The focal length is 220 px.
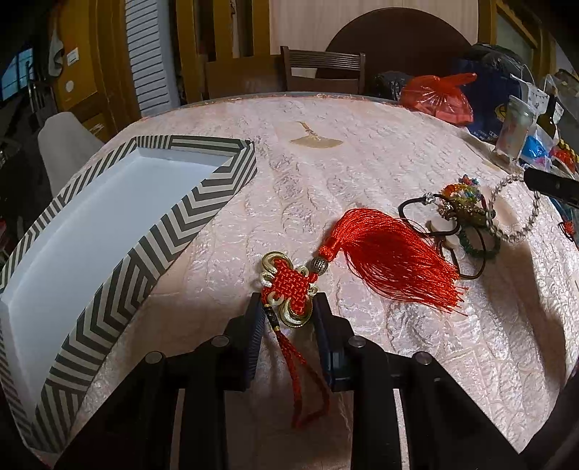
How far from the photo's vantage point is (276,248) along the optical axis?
158mm

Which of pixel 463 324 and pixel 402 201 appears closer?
pixel 463 324

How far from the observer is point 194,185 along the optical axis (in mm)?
208

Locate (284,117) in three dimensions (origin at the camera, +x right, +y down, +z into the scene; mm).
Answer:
(-10, -228, 360)

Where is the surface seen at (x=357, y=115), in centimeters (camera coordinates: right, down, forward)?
(13.7, -26.0, 38.6)

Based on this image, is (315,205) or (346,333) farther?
(315,205)

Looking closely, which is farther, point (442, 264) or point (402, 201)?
point (402, 201)

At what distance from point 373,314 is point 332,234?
65 mm

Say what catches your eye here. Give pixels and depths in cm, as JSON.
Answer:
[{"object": "pale pink textured tablecloth", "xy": [362, 144], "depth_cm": 28.4}, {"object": "long red silk tassel", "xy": [386, 255], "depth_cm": 14.7}]

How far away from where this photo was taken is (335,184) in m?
0.210

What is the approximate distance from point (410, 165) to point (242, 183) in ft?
0.699

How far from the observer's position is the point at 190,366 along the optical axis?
6.3 centimetres

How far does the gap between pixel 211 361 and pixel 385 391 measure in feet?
0.184

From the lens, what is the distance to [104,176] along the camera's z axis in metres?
0.226

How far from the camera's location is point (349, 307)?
12.7cm

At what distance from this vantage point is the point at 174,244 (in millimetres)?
139

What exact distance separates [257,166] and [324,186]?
7.9 cm

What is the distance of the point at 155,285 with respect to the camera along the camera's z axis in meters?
0.135
